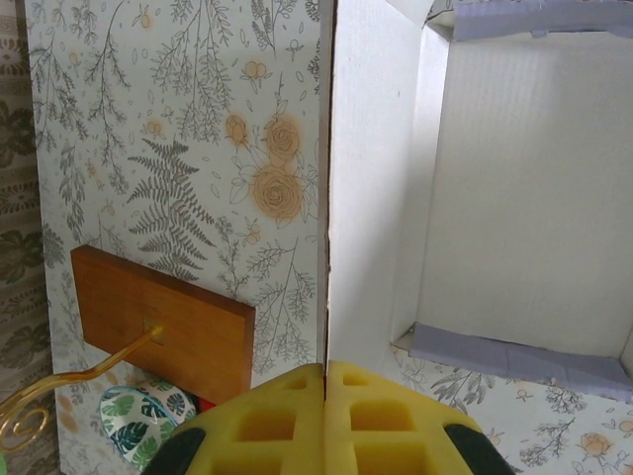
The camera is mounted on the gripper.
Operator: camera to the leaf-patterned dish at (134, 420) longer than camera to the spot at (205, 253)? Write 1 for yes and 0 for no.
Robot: 1
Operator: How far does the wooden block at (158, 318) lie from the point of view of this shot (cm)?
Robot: roughly 37.6 cm
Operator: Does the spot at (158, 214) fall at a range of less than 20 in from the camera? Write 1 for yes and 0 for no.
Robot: 1
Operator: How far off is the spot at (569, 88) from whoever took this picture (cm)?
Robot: roughly 20.3 cm
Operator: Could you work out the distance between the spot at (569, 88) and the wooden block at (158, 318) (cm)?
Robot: roughly 37.2 cm
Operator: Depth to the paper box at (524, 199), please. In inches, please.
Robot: roughly 8.9 in
